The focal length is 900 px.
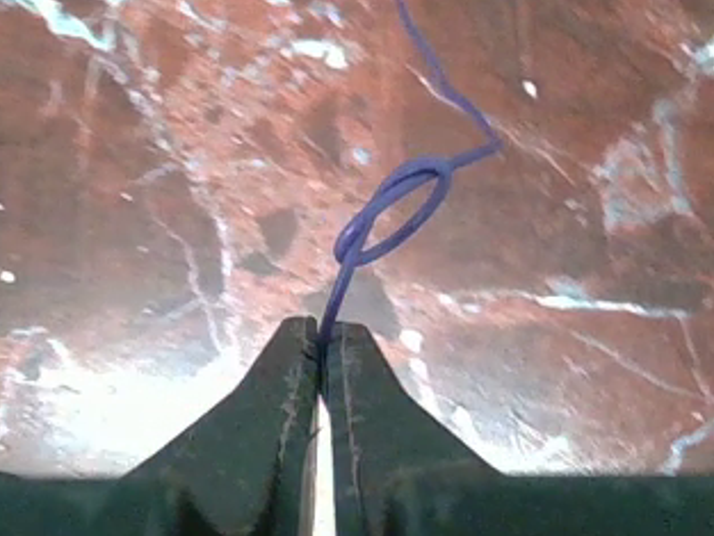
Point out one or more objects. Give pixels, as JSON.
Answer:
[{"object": "blue-purple strand", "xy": [395, 215]}]

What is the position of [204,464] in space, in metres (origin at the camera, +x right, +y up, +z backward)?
(-0.014, -0.018, -0.085)

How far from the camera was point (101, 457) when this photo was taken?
31.1 centimetres

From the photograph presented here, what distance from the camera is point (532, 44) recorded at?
0.250m

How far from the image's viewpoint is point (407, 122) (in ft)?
0.861

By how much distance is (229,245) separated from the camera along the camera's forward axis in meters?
0.283

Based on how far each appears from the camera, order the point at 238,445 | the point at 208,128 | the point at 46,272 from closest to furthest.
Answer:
1. the point at 238,445
2. the point at 208,128
3. the point at 46,272

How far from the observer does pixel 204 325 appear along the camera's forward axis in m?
0.291

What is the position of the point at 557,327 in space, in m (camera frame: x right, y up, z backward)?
(0.059, -0.017, -0.266)

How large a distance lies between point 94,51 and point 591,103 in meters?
0.153

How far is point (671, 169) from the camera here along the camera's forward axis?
0.250 meters

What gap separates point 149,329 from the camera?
29.6 cm

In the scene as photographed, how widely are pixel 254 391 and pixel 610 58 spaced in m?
0.177

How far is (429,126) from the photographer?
0.857 ft

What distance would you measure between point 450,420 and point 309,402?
0.589ft

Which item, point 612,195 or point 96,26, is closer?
point 612,195

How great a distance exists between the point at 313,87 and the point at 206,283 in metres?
0.072

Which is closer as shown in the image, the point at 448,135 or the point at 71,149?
the point at 448,135
